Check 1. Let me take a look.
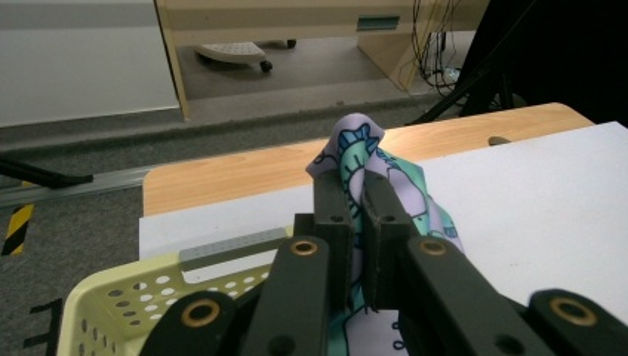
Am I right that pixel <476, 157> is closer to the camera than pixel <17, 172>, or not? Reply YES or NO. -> YES
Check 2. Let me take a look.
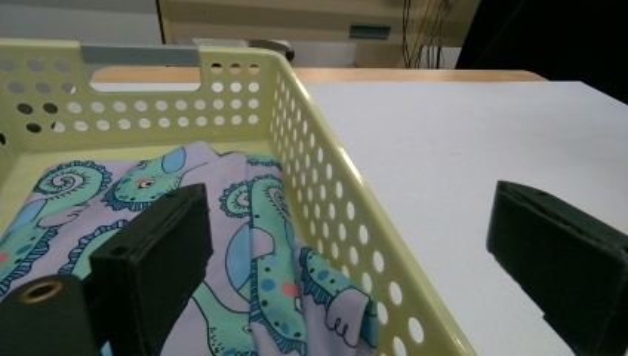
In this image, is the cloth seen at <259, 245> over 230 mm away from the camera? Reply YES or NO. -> NO
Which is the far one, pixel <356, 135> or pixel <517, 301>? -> Of the pair pixel <356, 135> and pixel <517, 301>, the one farther out is pixel <356, 135>.
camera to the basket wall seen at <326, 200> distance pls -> Seen from the camera, the basket wall seen at <326, 200> lies at a depth of 185 mm.
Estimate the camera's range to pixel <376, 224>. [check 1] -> In camera coordinates, pixel <376, 224> has a depth of 80 mm.
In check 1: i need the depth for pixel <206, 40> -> Pixel <206, 40> is at a depth of 1239 mm.
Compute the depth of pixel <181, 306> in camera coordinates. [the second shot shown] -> As far as I can tell, pixel <181, 306> is 76 mm from the camera.
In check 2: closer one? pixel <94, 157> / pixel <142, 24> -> Looking at pixel <94, 157> and pixel <142, 24>, what sits nearer the lens is pixel <94, 157>.
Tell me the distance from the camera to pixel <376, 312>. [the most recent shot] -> The depth of pixel <376, 312> is 137 mm.
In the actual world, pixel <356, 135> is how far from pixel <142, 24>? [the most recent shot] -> As the crow flies, pixel <356, 135> to pixel <142, 24> is 1193 mm.
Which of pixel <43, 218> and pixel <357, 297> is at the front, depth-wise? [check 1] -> In the depth comparison of pixel <43, 218> and pixel <357, 297>, the closer one is pixel <357, 297>.
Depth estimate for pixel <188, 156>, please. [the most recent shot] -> The depth of pixel <188, 156> is 238 mm.
